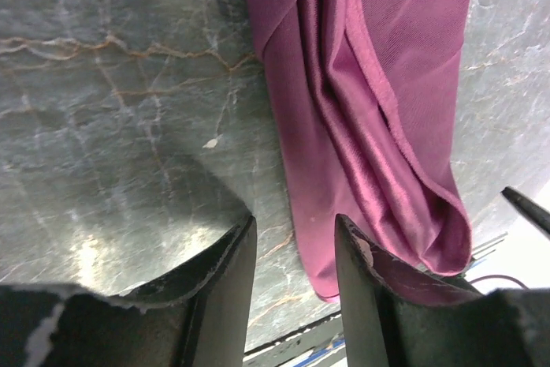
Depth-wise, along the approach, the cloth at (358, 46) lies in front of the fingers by 0.02 m.
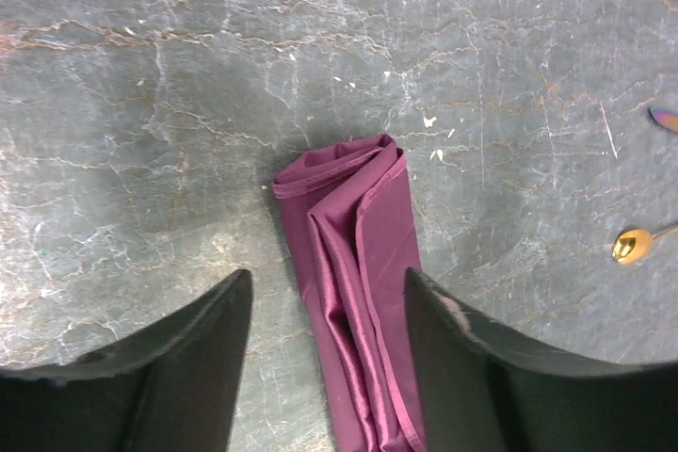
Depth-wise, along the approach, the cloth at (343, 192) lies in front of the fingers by 0.06 m.
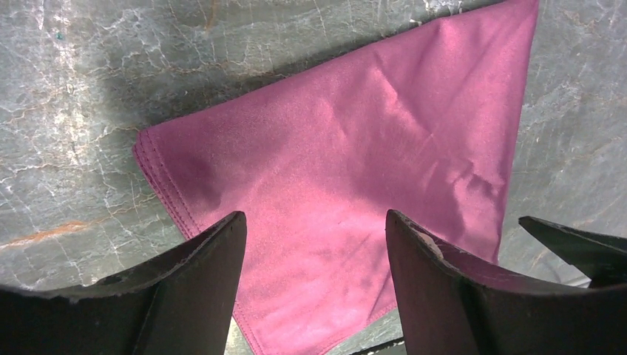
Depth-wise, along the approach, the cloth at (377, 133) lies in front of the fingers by 0.07 m.
